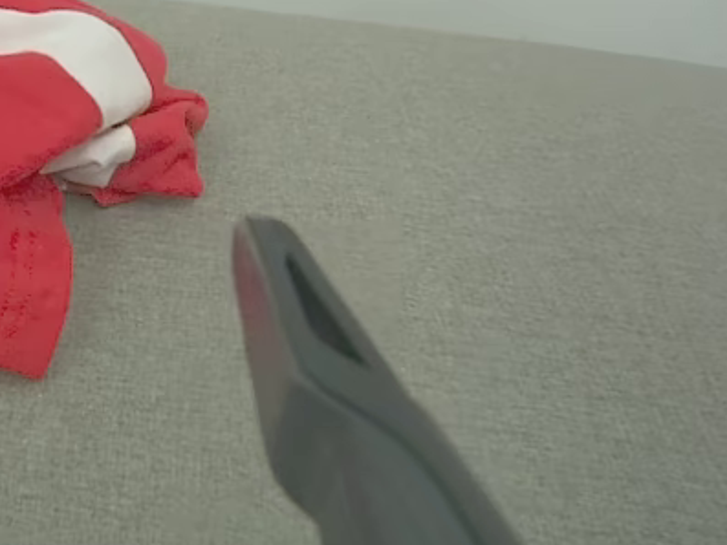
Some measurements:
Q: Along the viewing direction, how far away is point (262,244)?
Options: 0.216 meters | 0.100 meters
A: 0.100 meters
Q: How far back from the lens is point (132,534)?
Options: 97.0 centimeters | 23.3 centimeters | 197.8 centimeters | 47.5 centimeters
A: 23.3 centimeters
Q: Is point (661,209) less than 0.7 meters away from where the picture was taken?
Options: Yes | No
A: Yes
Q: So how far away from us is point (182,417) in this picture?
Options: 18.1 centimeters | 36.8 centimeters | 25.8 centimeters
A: 25.8 centimeters
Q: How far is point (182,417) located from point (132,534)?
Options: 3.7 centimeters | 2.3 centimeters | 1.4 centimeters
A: 3.7 centimeters
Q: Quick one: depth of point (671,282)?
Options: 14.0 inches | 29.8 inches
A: 14.0 inches
